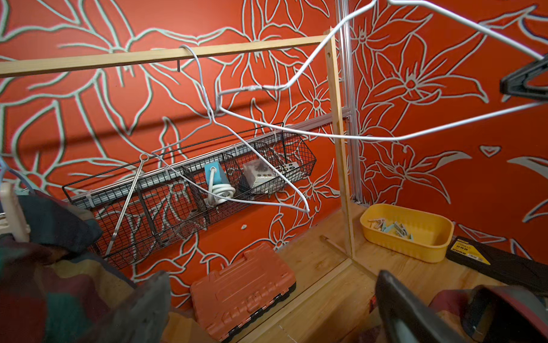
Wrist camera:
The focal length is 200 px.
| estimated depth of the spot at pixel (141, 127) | 48.8 centimetres. |
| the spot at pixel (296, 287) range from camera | 60.3 centimetres. |
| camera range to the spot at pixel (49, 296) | 16.8 centimetres. |
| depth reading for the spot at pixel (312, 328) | 49.6 centimetres. |
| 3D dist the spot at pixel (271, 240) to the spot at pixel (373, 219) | 39.3 centimetres. |
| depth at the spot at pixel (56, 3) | 37.8 centimetres. |
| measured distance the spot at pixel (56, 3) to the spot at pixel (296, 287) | 81.7 centimetres. |
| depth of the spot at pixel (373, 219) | 77.2 centimetres. |
